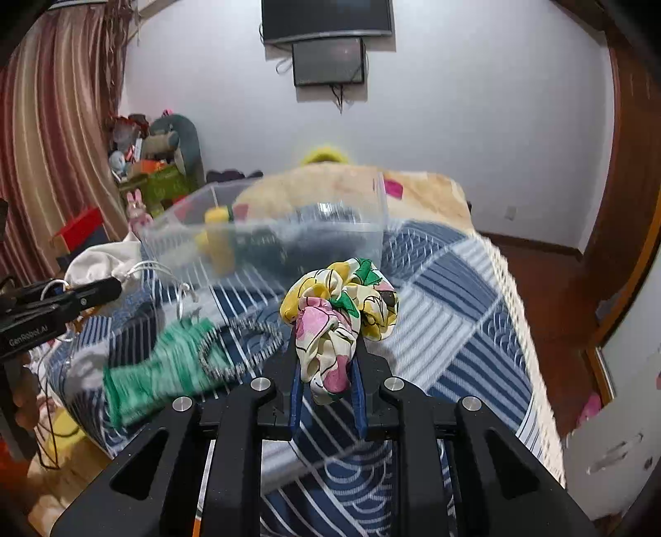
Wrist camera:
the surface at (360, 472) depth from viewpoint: 10.6 centimetres
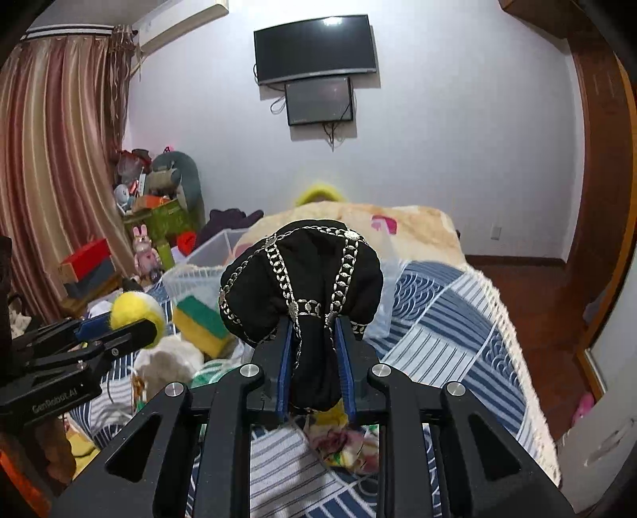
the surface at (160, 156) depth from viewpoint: 150.5 centimetres
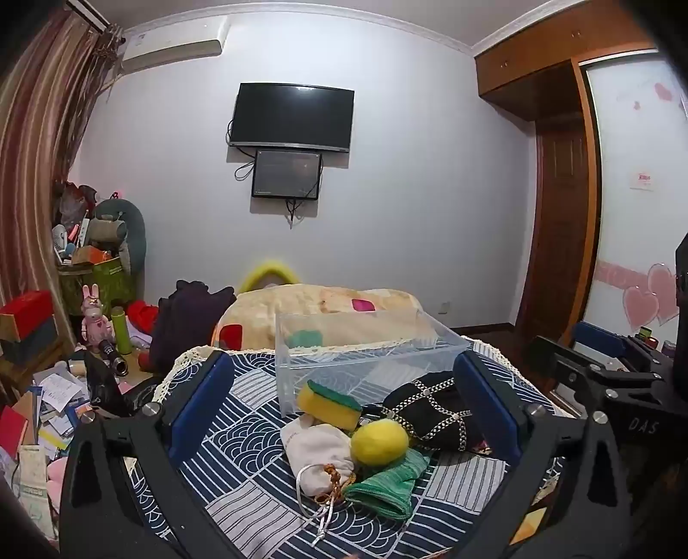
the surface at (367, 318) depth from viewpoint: 45.1 centimetres
